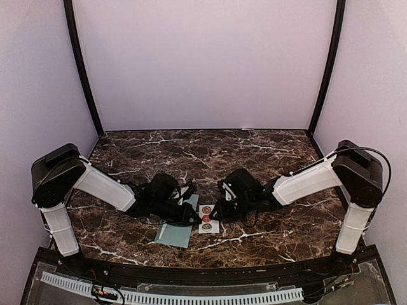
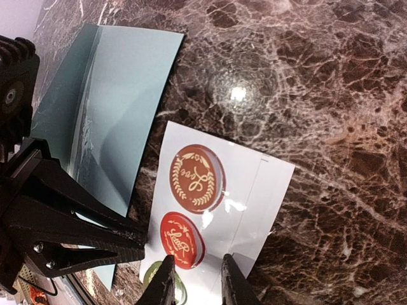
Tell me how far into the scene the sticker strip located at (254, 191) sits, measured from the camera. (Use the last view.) 0.085 m from the camera.
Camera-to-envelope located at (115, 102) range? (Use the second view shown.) The camera is 0.137 m from the envelope located at (115, 102).
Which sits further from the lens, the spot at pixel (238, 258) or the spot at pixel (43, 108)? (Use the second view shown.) The spot at pixel (43, 108) is the more distant one.
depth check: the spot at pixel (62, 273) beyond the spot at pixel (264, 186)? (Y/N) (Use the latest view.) Y
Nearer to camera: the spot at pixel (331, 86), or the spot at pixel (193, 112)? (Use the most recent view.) The spot at pixel (331, 86) is the nearer one.
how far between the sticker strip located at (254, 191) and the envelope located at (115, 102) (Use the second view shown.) Just about 0.106 m.
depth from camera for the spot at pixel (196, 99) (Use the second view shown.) 0.100 m or so.
